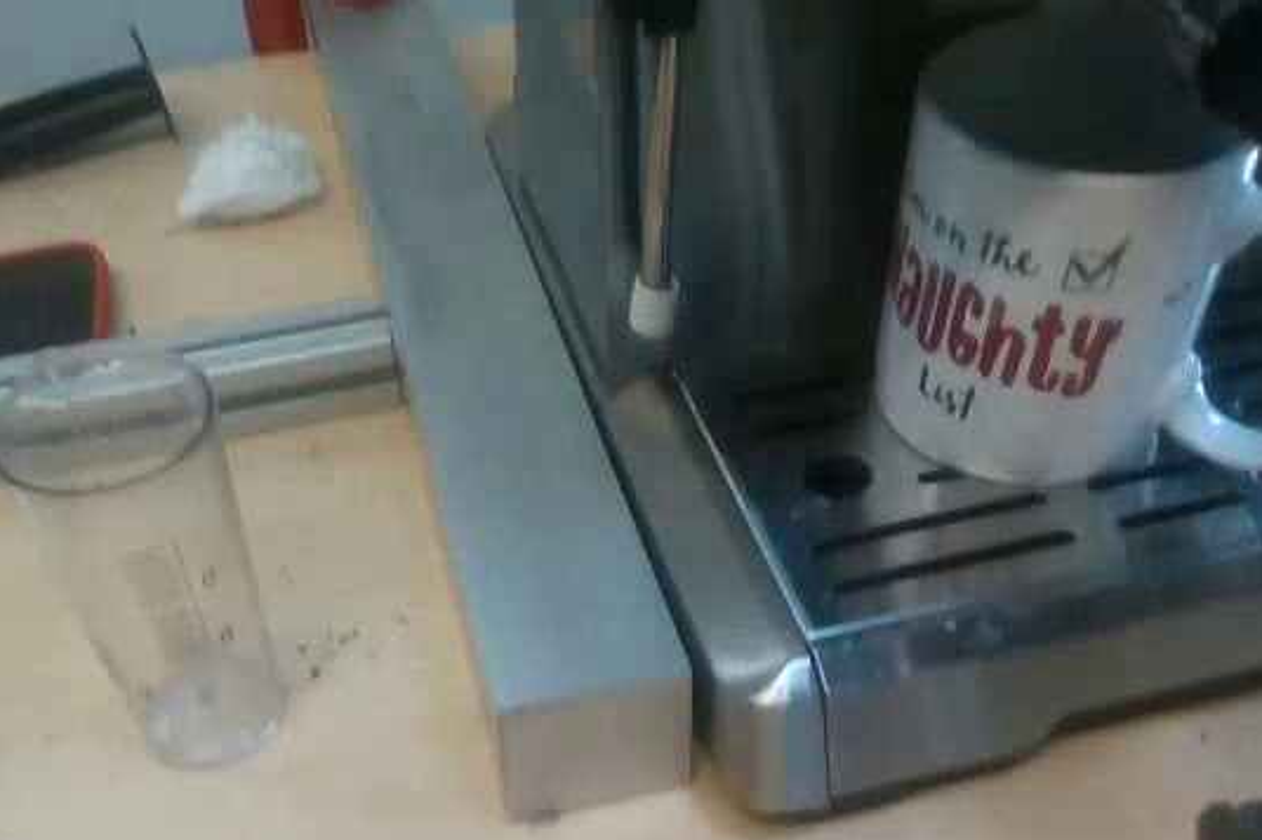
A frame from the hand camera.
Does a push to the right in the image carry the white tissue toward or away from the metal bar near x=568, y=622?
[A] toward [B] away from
[A] toward
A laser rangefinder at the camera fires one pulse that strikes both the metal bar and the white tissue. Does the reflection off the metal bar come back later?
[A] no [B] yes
[A] no
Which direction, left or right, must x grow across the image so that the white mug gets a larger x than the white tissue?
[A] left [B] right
[B] right
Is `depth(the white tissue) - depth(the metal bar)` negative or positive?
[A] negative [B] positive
[B] positive
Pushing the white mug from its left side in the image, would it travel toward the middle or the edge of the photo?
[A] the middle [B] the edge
[B] the edge
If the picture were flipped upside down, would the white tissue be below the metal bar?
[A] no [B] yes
[B] yes
